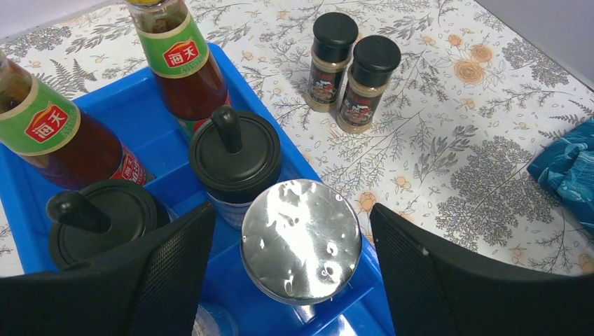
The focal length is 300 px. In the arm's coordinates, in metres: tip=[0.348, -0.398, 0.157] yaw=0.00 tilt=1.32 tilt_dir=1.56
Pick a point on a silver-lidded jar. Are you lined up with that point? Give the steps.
Silver-lidded jar: at (301, 238)
Spot straight below the gripper: (294, 209)
Error right in the image ≈ 0.003 m
Error up in the image ≈ -0.017 m
Image right, in the arm's axes = (cos(yaw), sin(yaw)) = (cos(0.00), sin(0.00)) = (1.000, 0.000)
Image up, in the arm's axes = (-sin(yaw), cos(yaw)) = (0.000, 1.000)
Move = error right * image right + error up * image up = 0.003 * (1.000, 0.000) + (-0.017) * (0.000, 1.000) = (0.003, -0.017) m
New position = tip + move = (0.348, -0.398) + (0.003, -0.017) = (0.351, -0.415) m
Length of the move = sqrt(0.003^2 + (-0.017)^2) = 0.017 m
Lined up (within 0.02 m)? 0.017 < 0.02, so yes
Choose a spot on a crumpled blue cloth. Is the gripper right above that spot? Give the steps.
Crumpled blue cloth: at (567, 169)
Spot straight below the gripper: (294, 209)
Error right in the image ≈ 0.291 m
Error up in the image ≈ 0.091 m
Image right, in the arm's axes = (cos(yaw), sin(yaw)) = (cos(0.00), sin(0.00)) = (1.000, 0.000)
Image up, in the arm's axes = (-sin(yaw), cos(yaw)) = (0.000, 1.000)
Move = error right * image right + error up * image up = 0.291 * (1.000, 0.000) + 0.091 * (0.000, 1.000) = (0.291, 0.091) m
New position = tip + move = (0.348, -0.398) + (0.291, 0.091) = (0.639, -0.307) m
Length of the move = sqrt(0.291^2 + 0.091^2) = 0.305 m
Lined up (within 0.02 m)? 0.305 >= 0.02, so no
